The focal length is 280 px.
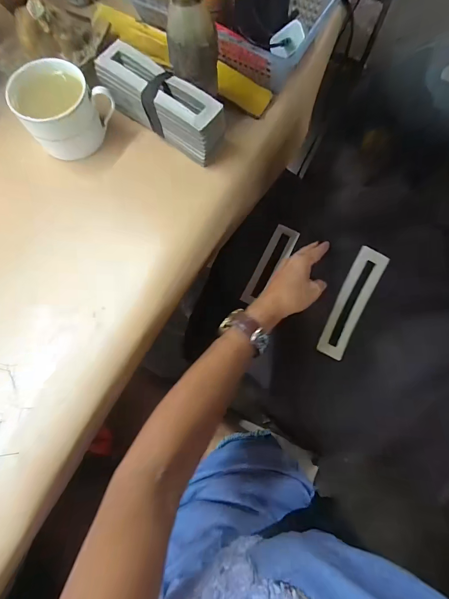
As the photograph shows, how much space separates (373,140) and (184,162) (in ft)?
1.143

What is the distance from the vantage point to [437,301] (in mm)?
416

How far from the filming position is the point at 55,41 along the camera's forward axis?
13.74 inches

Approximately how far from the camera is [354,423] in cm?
38.7

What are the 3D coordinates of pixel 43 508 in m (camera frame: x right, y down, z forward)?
(-0.173, 0.200, 0.269)

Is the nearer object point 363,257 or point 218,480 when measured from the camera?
point 218,480

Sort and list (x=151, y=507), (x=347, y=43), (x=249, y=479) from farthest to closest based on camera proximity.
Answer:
(x=347, y=43), (x=249, y=479), (x=151, y=507)

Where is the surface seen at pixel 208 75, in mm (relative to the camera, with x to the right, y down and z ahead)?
(-18, -247, 308)

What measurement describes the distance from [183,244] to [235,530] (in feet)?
1.035

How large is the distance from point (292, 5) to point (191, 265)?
39.9cm

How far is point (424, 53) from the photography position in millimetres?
429

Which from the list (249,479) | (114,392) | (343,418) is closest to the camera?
(114,392)

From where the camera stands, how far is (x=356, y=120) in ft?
1.612

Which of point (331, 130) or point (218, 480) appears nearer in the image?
point (218, 480)

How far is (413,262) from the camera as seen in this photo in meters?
0.450

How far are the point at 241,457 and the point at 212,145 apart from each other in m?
0.389

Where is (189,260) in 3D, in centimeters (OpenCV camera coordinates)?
(-4.2, -4.6, 33.2)

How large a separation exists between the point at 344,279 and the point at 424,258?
16.2 cm

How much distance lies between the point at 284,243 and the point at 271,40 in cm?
26.6

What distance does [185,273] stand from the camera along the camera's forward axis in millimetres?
330

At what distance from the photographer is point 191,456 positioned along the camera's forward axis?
242 mm

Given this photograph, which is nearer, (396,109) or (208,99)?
(208,99)

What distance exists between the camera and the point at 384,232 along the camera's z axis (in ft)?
1.585
